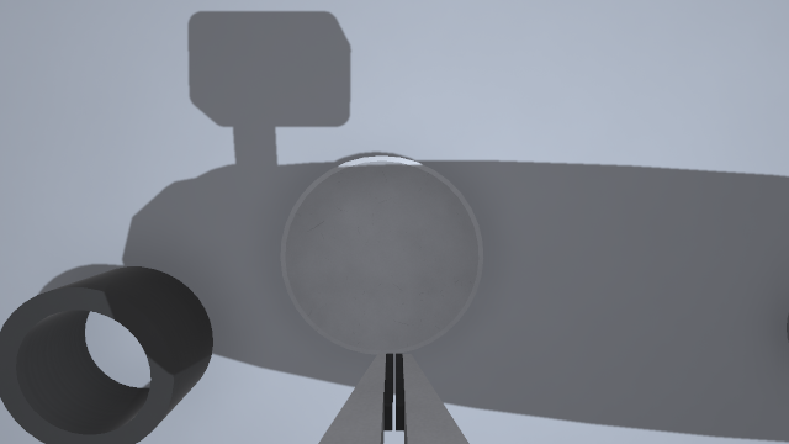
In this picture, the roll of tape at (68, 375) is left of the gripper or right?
left
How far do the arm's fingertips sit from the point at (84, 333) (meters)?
0.25 metres
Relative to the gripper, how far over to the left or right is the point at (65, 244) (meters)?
left: 0.22 metres
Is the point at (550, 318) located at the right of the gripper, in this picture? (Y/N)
Y
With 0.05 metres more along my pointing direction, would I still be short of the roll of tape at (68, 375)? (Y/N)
Y
